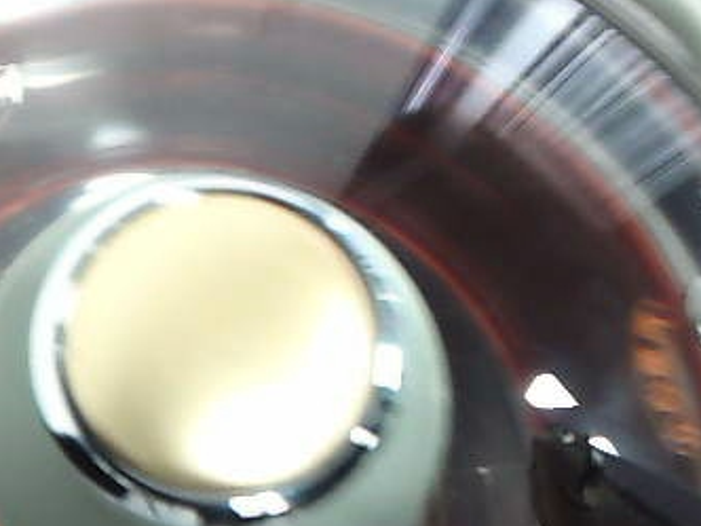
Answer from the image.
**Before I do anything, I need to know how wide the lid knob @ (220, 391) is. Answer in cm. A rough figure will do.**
4 centimeters

